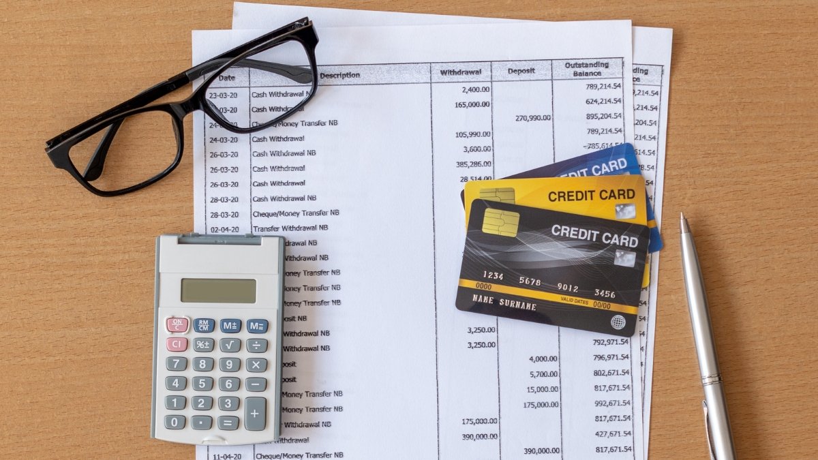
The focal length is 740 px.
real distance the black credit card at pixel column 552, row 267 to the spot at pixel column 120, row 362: 20.8 cm
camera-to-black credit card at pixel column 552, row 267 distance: 34.6 cm
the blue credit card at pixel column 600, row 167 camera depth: 34.9 cm
